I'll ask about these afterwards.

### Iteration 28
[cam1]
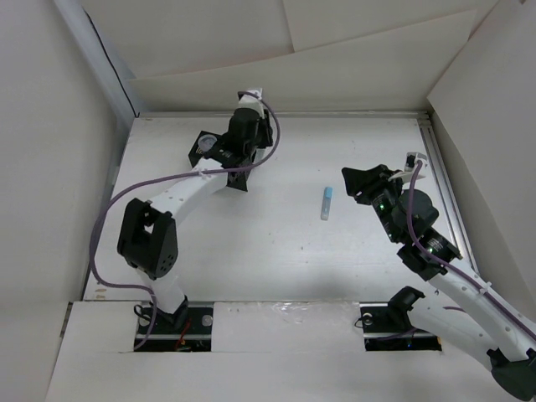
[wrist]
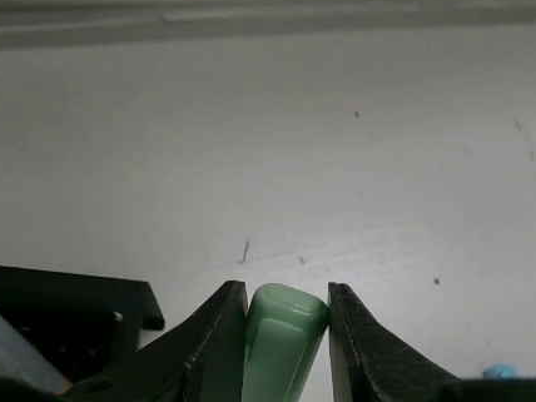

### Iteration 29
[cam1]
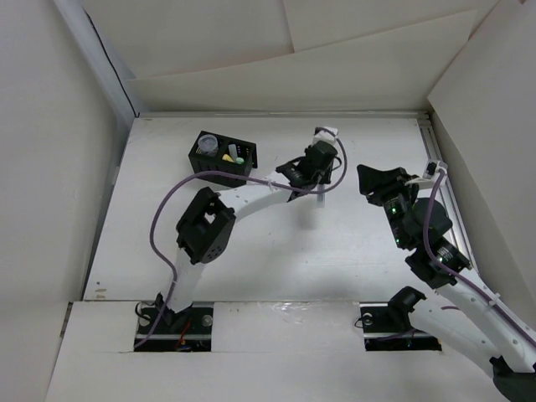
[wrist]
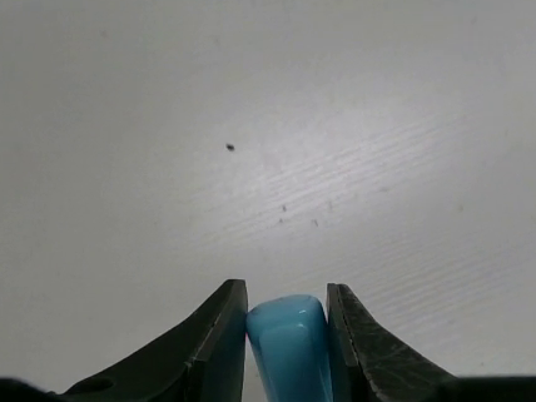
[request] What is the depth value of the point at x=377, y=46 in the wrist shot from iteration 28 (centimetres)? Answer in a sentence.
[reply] Measured from the camera, the point at x=377, y=46 in the wrist shot from iteration 28 is 46.8 centimeters away.
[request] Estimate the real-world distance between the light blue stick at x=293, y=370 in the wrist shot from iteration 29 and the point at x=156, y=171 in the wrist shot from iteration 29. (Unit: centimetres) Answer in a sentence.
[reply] Taking depth into account, the light blue stick at x=293, y=370 in the wrist shot from iteration 29 and the point at x=156, y=171 in the wrist shot from iteration 29 are 16.6 centimeters apart.
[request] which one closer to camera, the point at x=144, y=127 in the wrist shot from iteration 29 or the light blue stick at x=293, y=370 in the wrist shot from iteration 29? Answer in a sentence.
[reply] From the camera's viewpoint, the closer of the point at x=144, y=127 in the wrist shot from iteration 29 and the light blue stick at x=293, y=370 in the wrist shot from iteration 29 is the light blue stick at x=293, y=370 in the wrist shot from iteration 29.
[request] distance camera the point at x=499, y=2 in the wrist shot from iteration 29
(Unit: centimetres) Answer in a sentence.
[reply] The camera is separated from the point at x=499, y=2 in the wrist shot from iteration 29 by 30.2 centimeters.
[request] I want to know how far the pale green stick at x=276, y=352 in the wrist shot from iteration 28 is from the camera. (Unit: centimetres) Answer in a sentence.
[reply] The range from the camera to the pale green stick at x=276, y=352 in the wrist shot from iteration 28 is 13.7 centimeters.
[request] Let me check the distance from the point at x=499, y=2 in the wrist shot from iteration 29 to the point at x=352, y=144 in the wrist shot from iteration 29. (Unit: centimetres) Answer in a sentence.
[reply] The Euclidean distance from the point at x=499, y=2 in the wrist shot from iteration 29 to the point at x=352, y=144 in the wrist shot from iteration 29 measures 13.4 centimeters.
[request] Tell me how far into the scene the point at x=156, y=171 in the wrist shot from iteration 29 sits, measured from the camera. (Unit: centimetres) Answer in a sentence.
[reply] The estimated depth of the point at x=156, y=171 in the wrist shot from iteration 29 from the camera is 27.2 centimeters.
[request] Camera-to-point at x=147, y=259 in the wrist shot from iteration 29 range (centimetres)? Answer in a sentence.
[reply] Along the camera's viewing axis, the point at x=147, y=259 in the wrist shot from iteration 29 is 26.3 centimeters out.
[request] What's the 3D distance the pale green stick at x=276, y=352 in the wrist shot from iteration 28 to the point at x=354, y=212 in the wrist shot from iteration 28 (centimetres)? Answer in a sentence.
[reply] The actual distance between the pale green stick at x=276, y=352 in the wrist shot from iteration 28 and the point at x=354, y=212 in the wrist shot from iteration 28 is close to 27.2 centimeters.
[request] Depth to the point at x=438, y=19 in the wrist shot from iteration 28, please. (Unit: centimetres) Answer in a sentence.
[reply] Looking through the camera, the point at x=438, y=19 in the wrist shot from iteration 28 is about 49.5 centimeters away.
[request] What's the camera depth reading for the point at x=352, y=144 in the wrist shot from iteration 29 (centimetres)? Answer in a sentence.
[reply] Relative to the camera, the point at x=352, y=144 in the wrist shot from iteration 29 sits at a depth of 28.0 centimeters.
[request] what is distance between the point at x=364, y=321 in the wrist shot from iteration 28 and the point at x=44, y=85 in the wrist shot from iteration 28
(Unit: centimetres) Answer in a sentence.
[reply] The actual distance between the point at x=364, y=321 in the wrist shot from iteration 28 and the point at x=44, y=85 in the wrist shot from iteration 28 is close to 37.5 centimeters.
